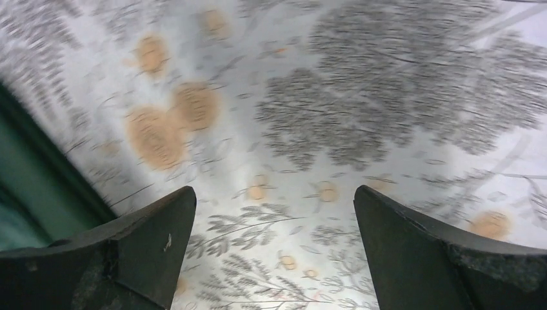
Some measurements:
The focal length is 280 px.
[request] Give me the range from the camera to point <104, 287>.
[reply] 7.2 cm
[request] How far off is point <467, 115> from point <249, 12>?
[reply] 12.2 cm
[request] From the camera, how far is point <170, 40>?
[reply] 15.9 cm
[request] Estimate depth: point <249, 12>.
[reply] 14.3 cm
[request] Point <489, 174> to point <170, 40>, how far?
[reply] 19.1 cm
[request] How far apart are point <317, 90> and point <432, 77> in real space, point to point?
[reply] 5.7 cm
[request] Along the viewing direction, how far away is point <317, 90>?
[reply] 15.1 cm
